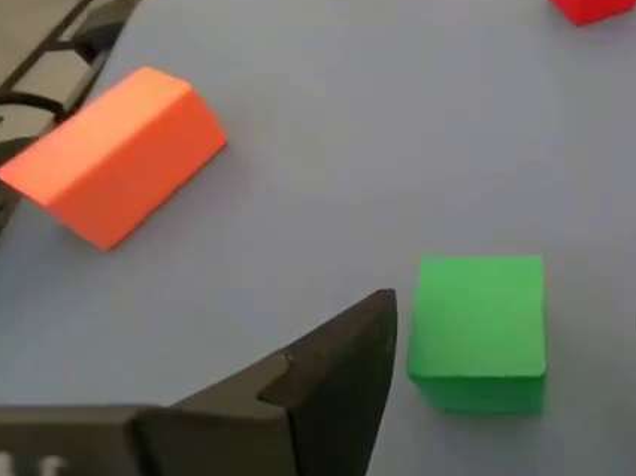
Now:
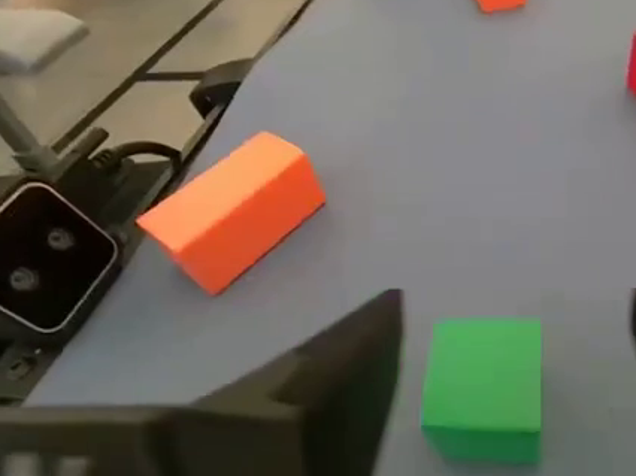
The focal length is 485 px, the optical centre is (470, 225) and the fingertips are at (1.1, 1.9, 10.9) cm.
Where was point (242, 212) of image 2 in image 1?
[123, 157]
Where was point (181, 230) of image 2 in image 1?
[50, 181]
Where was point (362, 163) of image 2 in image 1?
[266, 98]
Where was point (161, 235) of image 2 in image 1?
[26, 187]
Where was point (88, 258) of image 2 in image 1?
out of view
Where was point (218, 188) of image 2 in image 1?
[91, 133]
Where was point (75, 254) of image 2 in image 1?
out of view
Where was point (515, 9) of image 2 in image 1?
out of view
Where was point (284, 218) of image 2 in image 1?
[178, 162]
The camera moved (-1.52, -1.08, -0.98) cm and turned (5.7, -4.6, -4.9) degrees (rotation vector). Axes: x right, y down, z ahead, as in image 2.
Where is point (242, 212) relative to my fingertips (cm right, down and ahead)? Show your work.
Same point in image 1: (123, 157)
Lens distortion: small
Without the rotation = (123, 157) rotated by (-5.7, 4.6, 4.9) degrees = (187, 182)
Parallax in x = 187 - 242 = -55 px
Pixels from centre = 187 - 470 = -283 px
Depth = (focal length * move right - pixels from centre * move ahead) / parallax = (485 * (-1.52) - (-283) * (-0.98)) / (-55) = (-737.2 - 277.34) / (-55) = -1014.54 / (-55) = 18.4 cm
Right of the camera = (x - centre x) * depth / focal length = (242 - 470) * 18.4 / 485 = -8.6 cm
Down from the camera = (y - centre y) * depth / focal length = (212 - 225) * 18.4 / 485 = -0.5 cm
Offset = (right, down, depth) - fingertips = (-8.6, -0.5, 18.4) - (1.1, 1.9, 10.9) = (-9.7, -2.4, 7.5) cm
Would closing now pinch that exact spot? no
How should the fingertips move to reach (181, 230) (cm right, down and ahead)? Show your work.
Same point in image 1: (50, 181)
Lens distortion: small
Without the rotation = (50, 181) rotated by (-5.7, 4.6, 4.9) degrees = (119, 199)
Parallax in x = 119 - 181 = -62 px
Pixels from centre = 119 - 470 = -351 px
Depth = (focal length * move right - pixels from centre * move ahead) / parallax = (485 * (-1.52) - (-351) * (-0.98)) / (-62) = (-737.2 - 343.98) / (-62) = -1081.18 / (-62) = 17.4 cm
Right of the camera = (x - centre x) * depth / focal length = (181 - 470) * 17.4 / 485 = -10.4 cm
Down from the camera = (y - centre y) * depth / focal length = (230 - 225) * 17.4 / 485 = 0.2 cm
Offset = (right, down, depth) - fingertips = (-10.4, 0.2, 17.4) - (1.1, 1.9, 10.9) = (-11.5, -1.7, 6.5) cm
Would closing now pinch that exact spot? no
